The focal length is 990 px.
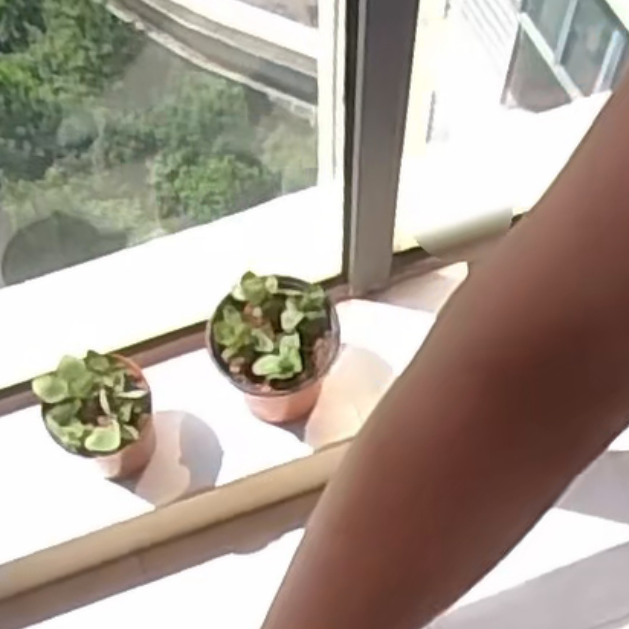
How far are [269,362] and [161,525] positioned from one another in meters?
0.256

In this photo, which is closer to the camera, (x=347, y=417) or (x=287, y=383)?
(x=287, y=383)

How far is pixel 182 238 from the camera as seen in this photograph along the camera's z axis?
50.89 inches

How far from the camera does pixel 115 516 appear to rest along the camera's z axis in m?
1.104

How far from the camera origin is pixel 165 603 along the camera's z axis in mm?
1173

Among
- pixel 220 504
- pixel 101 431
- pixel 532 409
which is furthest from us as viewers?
pixel 220 504

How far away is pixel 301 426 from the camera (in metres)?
1.149

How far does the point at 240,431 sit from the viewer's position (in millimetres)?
1149

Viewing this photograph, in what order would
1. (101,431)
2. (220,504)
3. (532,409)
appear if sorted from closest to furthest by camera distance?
(532,409)
(101,431)
(220,504)

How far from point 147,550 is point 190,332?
267 millimetres

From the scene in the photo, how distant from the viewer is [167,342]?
1.161 metres

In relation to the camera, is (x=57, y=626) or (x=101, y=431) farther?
(x=57, y=626)

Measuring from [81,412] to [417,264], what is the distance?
0.459m

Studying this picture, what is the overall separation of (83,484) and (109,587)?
0.142 m

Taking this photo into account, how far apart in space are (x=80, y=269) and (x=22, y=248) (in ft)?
0.318

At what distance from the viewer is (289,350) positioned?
1043 mm

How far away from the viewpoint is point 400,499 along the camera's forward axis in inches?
13.58

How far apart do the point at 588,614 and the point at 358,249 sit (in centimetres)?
50.9

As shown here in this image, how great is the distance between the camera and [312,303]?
106.6 centimetres

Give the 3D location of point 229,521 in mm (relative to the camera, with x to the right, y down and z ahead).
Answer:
(-102, 249, 1174)

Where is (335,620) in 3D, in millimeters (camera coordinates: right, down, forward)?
(8, 118, 378)

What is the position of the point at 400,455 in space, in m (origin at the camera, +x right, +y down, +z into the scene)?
(0.029, 0.048, 0.337)

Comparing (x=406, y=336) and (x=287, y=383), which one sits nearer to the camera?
(x=287, y=383)
